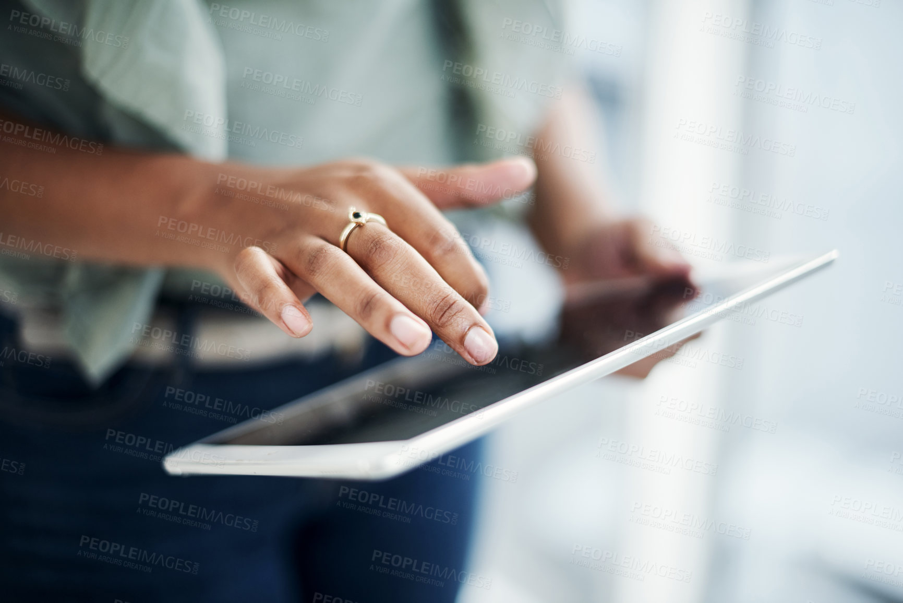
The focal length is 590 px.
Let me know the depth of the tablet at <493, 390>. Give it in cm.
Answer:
It's 22.6 centimetres away.
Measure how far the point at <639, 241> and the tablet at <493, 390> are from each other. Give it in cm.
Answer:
~14.8 centimetres
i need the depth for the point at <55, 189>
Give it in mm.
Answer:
The depth is 241 millimetres.
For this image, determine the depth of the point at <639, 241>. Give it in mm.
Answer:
Estimated at 325 millimetres.
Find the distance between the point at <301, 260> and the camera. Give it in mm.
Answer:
The point at <301, 260> sits about 196 millimetres away.
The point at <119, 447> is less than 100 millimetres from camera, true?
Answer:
nope
